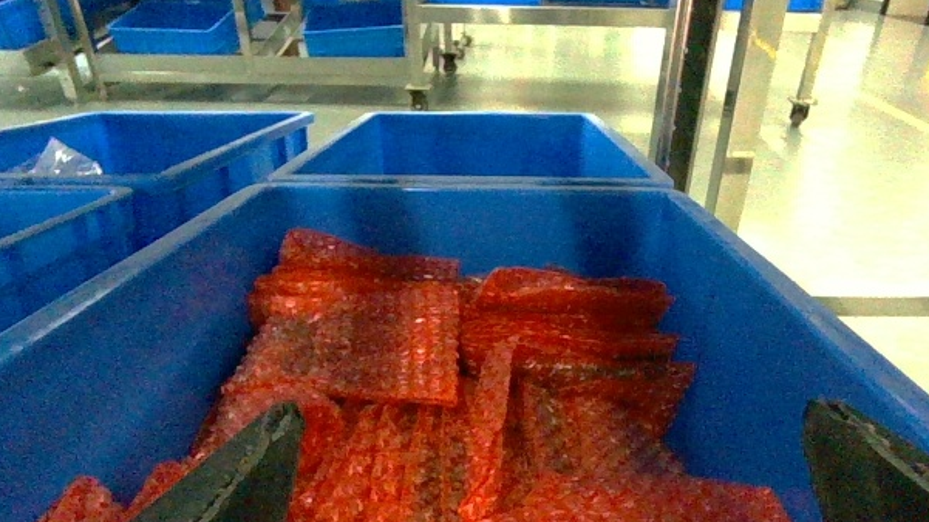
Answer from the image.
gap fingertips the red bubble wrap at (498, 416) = 22.9 cm
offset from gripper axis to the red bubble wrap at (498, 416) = 0.9 cm left, 15.1 cm down
